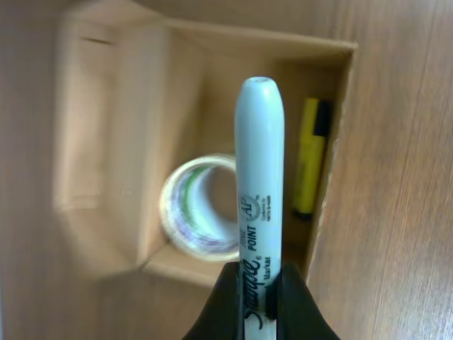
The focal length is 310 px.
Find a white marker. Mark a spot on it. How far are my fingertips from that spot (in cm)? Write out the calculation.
Where the fingertips would meet: at (262, 279), depth ≈ 9.5 cm
White marker: at (259, 111), depth ≈ 7.3 cm
Forward = object depth − fingertip depth = 7.3 − 9.5 = -2.2 cm
Right of the fingertips ≈ -0.1 cm
Down from the fingertips ≈ -4.7 cm
Total distance = √(forward² + right² + down²) = √((-2.2)² + (-0.1)² + (-4.7)²) = 5.2 cm
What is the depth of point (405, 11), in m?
0.28
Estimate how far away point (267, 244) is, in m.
0.08
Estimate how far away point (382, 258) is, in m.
0.32
